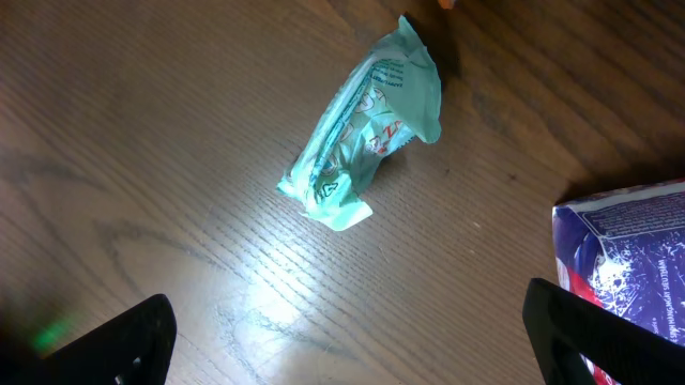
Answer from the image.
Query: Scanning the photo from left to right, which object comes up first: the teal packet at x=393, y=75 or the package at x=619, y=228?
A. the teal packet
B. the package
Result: A. the teal packet
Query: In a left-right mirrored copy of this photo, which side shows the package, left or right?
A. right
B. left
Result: B. left
